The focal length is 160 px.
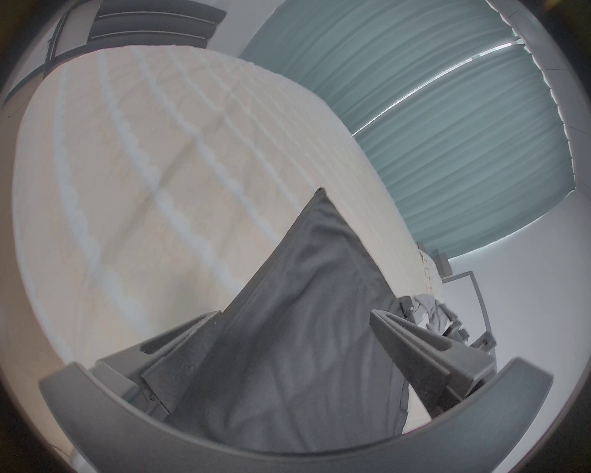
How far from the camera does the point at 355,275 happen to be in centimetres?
27.8

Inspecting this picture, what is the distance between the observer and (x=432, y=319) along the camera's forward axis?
482 millimetres

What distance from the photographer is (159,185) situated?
0.12 m

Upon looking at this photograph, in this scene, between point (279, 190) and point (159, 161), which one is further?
point (279, 190)

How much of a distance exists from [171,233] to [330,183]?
0.34 m

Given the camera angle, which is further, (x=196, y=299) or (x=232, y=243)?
(x=232, y=243)

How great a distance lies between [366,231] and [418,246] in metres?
1.60

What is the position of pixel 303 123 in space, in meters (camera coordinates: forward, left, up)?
(0.422, -0.028, 0.339)

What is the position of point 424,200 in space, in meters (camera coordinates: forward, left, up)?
(1.263, -1.251, 0.346)

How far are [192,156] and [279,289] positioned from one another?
17.8cm

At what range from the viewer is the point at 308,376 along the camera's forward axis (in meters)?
0.14

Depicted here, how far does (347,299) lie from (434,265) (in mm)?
1428

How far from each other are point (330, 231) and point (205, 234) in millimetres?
193

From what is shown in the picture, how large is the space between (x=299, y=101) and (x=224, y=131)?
0.51 metres

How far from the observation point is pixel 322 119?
617mm

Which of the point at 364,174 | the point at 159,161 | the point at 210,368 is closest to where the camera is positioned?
the point at 210,368

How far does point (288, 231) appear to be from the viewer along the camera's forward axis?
211mm

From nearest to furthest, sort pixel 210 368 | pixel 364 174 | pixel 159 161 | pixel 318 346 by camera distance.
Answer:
1. pixel 210 368
2. pixel 159 161
3. pixel 318 346
4. pixel 364 174

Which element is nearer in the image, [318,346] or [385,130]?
[318,346]

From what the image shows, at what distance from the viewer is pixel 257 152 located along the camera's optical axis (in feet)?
0.75

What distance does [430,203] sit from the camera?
1245 millimetres

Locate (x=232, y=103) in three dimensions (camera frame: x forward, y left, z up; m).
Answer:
(0.231, 0.116, 0.244)

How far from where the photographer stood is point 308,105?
1.926ft
